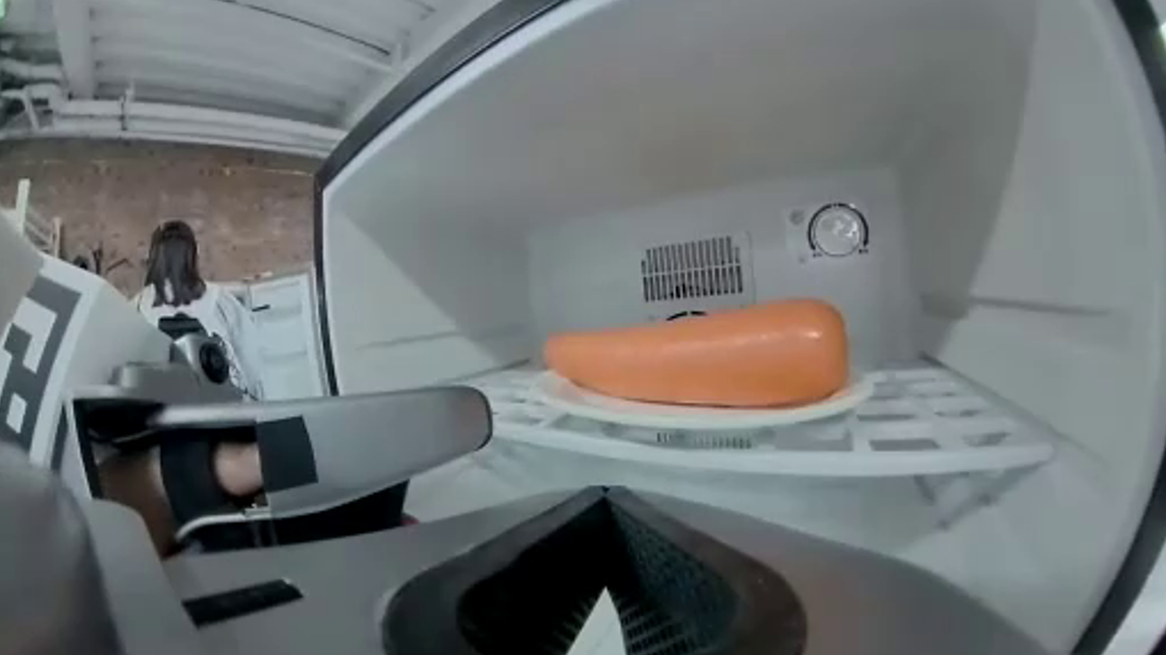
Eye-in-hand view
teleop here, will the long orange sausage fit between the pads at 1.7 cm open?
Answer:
No
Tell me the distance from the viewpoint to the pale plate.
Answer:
14.8 cm
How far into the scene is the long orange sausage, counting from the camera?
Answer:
15.4 cm
